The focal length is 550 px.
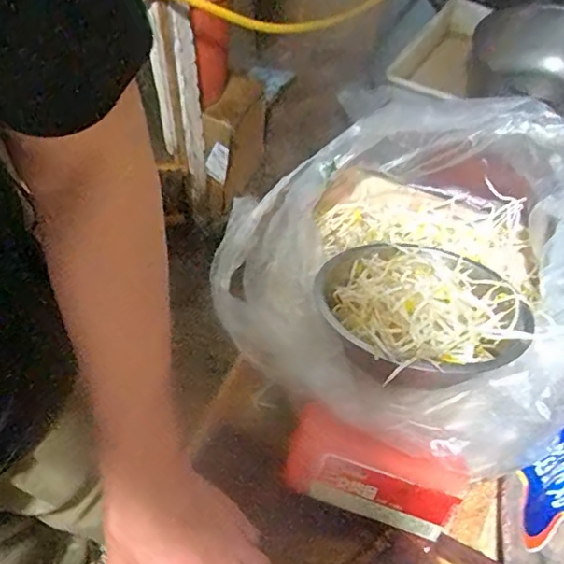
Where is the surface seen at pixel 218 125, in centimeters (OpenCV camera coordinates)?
(-16.7, -38.8, 144.5)

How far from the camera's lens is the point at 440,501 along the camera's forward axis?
1.413 feet

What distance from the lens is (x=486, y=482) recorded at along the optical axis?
1.694 feet

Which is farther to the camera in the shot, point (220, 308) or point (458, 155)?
point (458, 155)

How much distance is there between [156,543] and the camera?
14.19 inches

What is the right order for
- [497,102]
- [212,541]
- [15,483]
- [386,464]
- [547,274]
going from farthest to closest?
[497,102]
[547,274]
[15,483]
[386,464]
[212,541]

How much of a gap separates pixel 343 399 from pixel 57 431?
263 mm

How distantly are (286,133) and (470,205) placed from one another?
45.68 inches

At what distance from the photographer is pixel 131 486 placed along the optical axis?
0.368 meters

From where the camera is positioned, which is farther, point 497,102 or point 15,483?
point 497,102

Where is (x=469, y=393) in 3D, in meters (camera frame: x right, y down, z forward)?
(0.152, 0.093, 0.449)

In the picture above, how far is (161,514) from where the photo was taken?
14.50 inches

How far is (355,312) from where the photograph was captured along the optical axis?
49.2 centimetres

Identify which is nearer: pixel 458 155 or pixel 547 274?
pixel 547 274

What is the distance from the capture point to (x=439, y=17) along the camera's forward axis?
4.616 ft

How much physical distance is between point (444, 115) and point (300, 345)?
33.8 cm

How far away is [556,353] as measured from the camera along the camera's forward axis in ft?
1.530

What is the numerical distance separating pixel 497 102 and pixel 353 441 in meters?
0.458

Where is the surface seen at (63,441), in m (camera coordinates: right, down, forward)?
(-0.208, 0.152, 0.497)

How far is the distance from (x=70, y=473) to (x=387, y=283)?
0.371 meters

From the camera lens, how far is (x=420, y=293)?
0.475 meters

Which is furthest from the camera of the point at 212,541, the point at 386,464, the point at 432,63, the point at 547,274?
the point at 432,63

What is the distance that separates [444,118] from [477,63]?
0.712 meters
